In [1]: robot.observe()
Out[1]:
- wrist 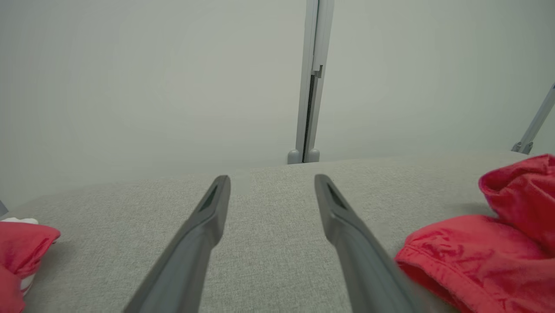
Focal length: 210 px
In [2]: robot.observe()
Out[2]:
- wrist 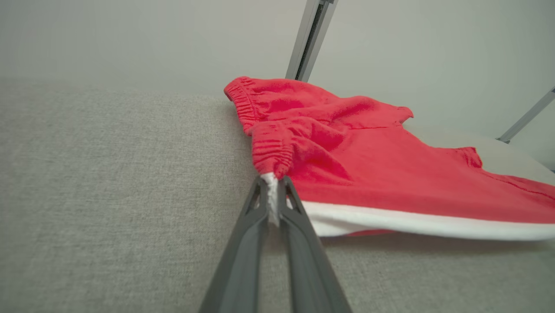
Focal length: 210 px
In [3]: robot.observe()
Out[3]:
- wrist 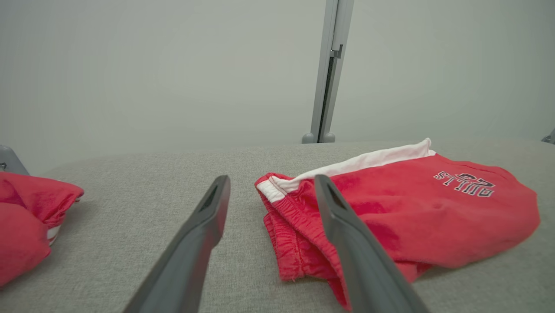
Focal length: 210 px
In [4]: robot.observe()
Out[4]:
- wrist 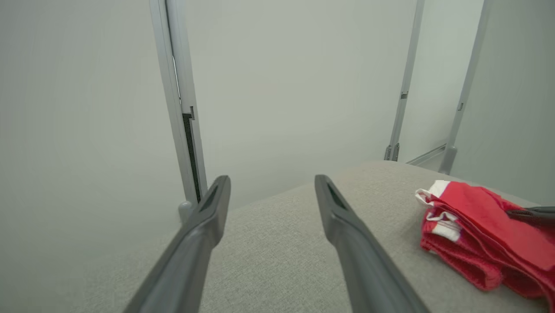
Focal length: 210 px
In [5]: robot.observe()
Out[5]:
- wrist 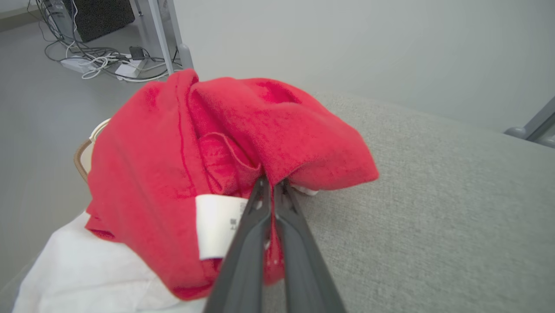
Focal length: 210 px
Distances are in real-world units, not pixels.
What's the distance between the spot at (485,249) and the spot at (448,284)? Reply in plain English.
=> Straight line: 4.1 cm.
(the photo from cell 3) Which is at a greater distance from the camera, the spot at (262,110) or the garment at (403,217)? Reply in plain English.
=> I think the spot at (262,110).
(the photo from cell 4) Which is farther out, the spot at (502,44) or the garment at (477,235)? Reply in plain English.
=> Farther: the spot at (502,44)
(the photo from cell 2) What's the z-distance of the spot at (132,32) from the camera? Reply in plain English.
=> Roughly 43.3 cm from the viewpoint.
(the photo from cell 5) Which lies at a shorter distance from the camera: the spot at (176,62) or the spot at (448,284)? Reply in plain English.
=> That would be the spot at (448,284).
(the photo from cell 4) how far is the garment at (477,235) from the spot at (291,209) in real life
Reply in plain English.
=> Close to 23.5 cm.
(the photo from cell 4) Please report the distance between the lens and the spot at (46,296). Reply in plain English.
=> It's roughly 21.2 cm from the lens.
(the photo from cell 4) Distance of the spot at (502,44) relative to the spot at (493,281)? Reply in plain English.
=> 106.7 cm
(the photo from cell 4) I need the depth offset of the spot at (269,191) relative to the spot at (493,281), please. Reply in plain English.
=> Close to 58.2 cm.
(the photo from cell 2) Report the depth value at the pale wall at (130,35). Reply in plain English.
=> Approximately 43.6 cm.
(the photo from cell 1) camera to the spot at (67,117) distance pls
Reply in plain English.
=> I'd say 53.4 cm.
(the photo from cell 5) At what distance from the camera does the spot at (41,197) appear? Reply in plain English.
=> About 61.2 cm from the camera.
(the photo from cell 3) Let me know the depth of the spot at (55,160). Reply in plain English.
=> Looks like 64.8 cm.
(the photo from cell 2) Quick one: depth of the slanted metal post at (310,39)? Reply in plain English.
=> Somewhere near 53.2 cm.
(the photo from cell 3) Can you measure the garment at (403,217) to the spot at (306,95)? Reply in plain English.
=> My estimate is 55.4 cm.
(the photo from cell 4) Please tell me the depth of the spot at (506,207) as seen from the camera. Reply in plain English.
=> Roughly 27.6 cm from the viewpoint.
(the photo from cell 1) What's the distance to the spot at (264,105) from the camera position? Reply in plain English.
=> It's about 63.0 cm away.
